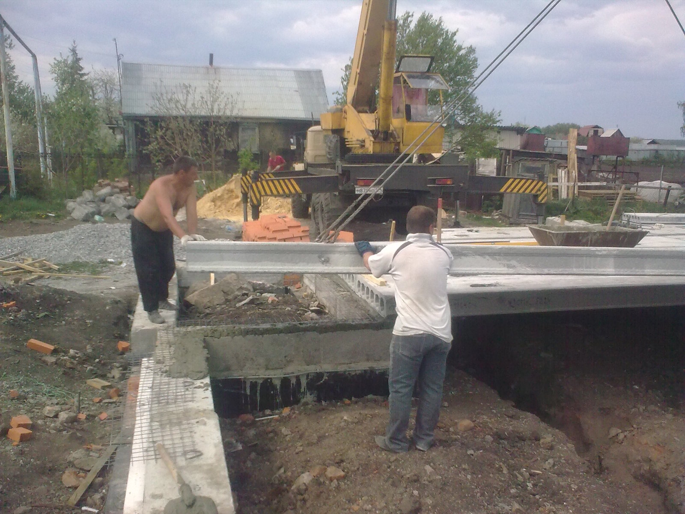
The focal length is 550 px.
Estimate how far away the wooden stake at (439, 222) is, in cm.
422.3
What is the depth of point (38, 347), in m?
5.023
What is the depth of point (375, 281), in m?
5.037
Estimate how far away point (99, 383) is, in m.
4.754
